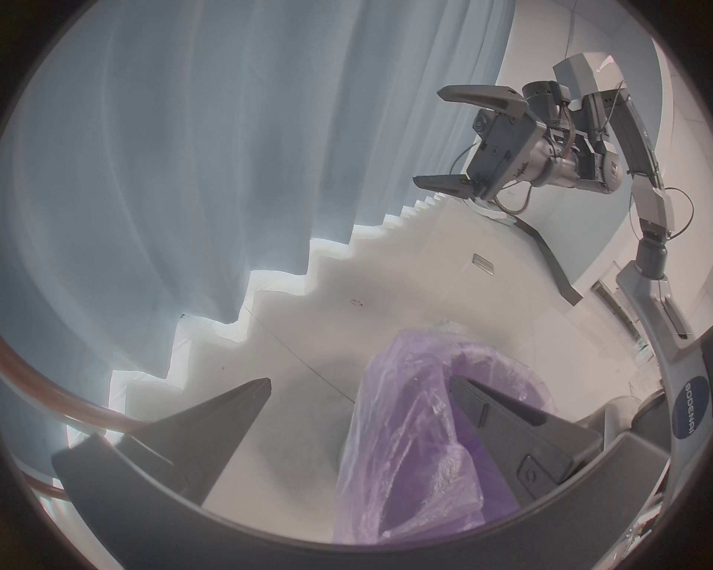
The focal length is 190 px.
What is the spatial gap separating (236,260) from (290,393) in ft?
0.921

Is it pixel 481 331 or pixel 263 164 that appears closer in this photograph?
pixel 263 164

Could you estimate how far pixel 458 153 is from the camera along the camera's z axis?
117.6 cm

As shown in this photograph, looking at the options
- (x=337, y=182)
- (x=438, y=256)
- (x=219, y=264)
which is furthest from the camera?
(x=438, y=256)

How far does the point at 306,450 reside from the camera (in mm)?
276

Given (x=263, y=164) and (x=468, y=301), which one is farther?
(x=468, y=301)

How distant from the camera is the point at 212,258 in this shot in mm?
271

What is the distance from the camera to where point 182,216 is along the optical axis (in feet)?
0.680

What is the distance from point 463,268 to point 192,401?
0.959 m

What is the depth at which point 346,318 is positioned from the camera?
1.595 ft

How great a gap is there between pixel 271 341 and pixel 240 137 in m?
0.412

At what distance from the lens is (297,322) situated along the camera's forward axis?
1.492ft

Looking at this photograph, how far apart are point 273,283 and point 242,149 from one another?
0.344 m

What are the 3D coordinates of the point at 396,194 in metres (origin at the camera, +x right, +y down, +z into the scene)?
(0.186, -0.409, 0.807)

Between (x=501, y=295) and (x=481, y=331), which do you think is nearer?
(x=481, y=331)

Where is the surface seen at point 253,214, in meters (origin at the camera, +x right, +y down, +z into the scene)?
(-0.222, -0.155, 0.377)

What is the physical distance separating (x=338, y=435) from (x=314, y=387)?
10.5cm

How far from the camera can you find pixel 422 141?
65.4cm

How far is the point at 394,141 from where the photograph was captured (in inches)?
20.97

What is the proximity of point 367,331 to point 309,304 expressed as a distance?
16.3 cm

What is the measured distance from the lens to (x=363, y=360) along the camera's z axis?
41.9 centimetres

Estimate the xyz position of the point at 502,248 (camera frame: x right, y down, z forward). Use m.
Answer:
(0.928, -0.233, 1.020)

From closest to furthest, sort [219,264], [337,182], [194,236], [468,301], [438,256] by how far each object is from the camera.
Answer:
1. [194,236]
2. [219,264]
3. [337,182]
4. [468,301]
5. [438,256]
